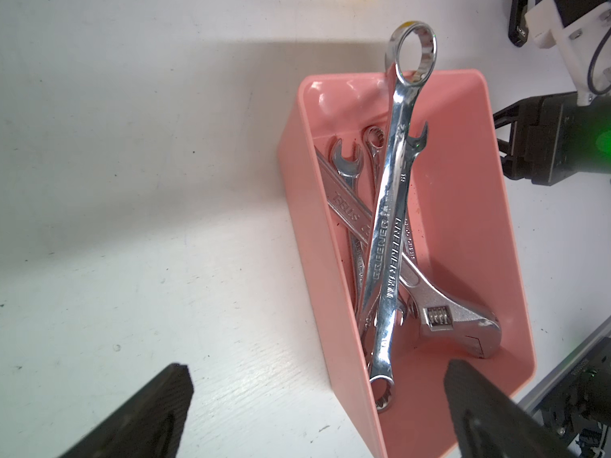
The photo places the spot at (532, 269) at a depth of 35.1 cm.
The box near (468, 192) is at a depth of 22.9 cm.
Seen from the camera, the spot at (547, 250) lies at a depth of 36.6 cm.
The spot at (528, 328) is at a depth of 20.1 cm.
